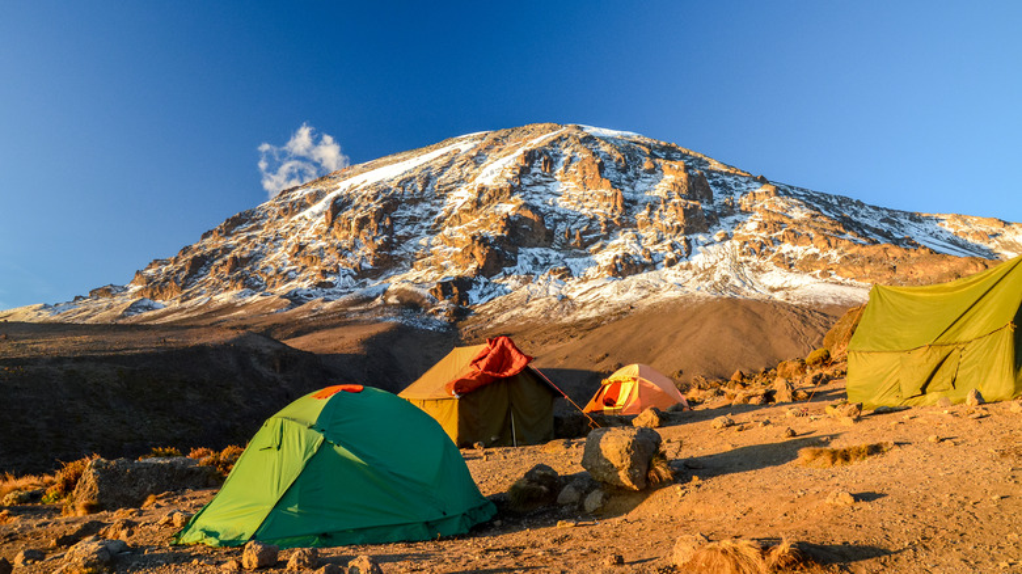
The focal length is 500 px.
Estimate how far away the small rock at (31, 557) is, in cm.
577.0
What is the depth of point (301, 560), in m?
5.102
